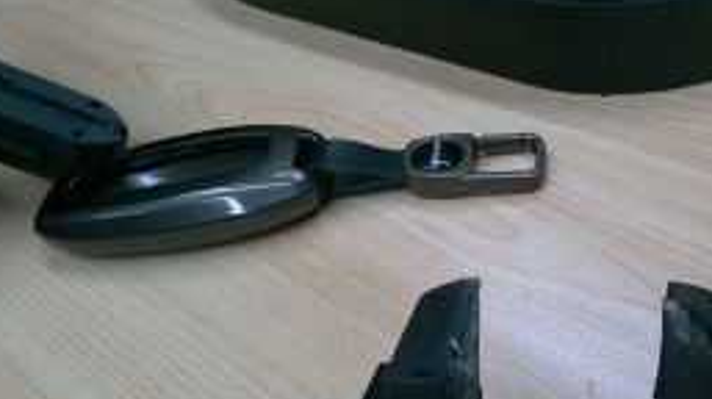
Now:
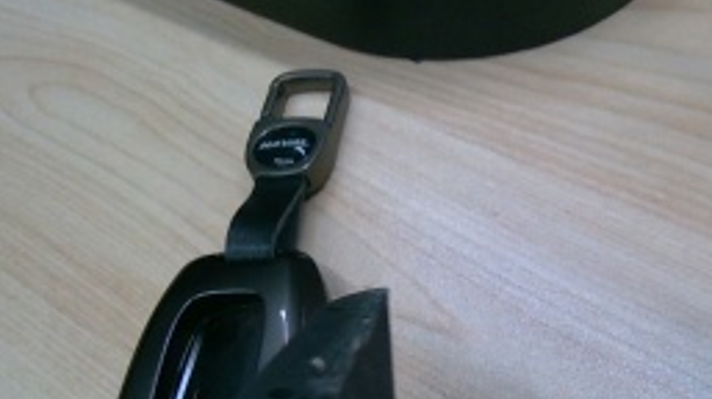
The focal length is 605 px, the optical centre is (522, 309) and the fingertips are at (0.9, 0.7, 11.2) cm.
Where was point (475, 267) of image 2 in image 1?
[681, 256]
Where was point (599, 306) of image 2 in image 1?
out of view
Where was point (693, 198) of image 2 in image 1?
out of view
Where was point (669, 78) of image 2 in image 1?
out of view
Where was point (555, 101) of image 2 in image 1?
out of view
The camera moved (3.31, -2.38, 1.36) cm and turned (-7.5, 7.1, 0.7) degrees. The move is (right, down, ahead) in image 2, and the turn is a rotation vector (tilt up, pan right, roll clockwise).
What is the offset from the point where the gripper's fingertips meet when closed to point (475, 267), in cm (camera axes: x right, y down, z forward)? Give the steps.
Match in image 1: (681, 256)
Lens distortion: small
Without the rotation = (681, 256) rotated by (7.5, -7.1, -0.7) degrees = (604, 176)
Shift in x = 604 - 475 = 129 px
Pixels from centre = 604 - 522 = 82 px
Depth = (focal length * move right - pixels from centre * move ahead) / shift = (605 * 3.31 - 82 * 1.36) / 129 = (2002.55 - 111.52) / 129 = 1891.03 / 129 = 14.7 cm
Right of the camera = (x - centre x) * depth / focal length = (475 - 522) * 14.7 / 605 = -1.1 cm
Down from the camera = (y - centre y) * depth / focal length = (267 - 309) * 14.7 / 605 = -1.0 cm
Offset = (right, down, depth) - fingertips = (-1.1, -1.0, 14.7) - (0.9, 0.7, 11.2) = (-2.0, -1.7, 3.5) cm
Would closing now pinch that exact spot? no
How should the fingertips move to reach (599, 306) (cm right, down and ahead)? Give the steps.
Match in image 1: out of view, so can't triangulate
Depth by eye: about 13.6 cm
Right of the camera = (x - centre x) * depth / focal length = (599 - 522) * 13.6 / 605 = 1.7 cm
Down from the camera = (y - centre y) * depth / focal length = (306 - 309) * 13.6 / 605 = -0.1 cm
Offset = (right, down, depth) - fingertips = (1.7, -0.1, 13.6) - (0.9, 0.7, 11.2) = (0.8, -0.8, 2.4) cm
Would closing now pinch that exact spot? no
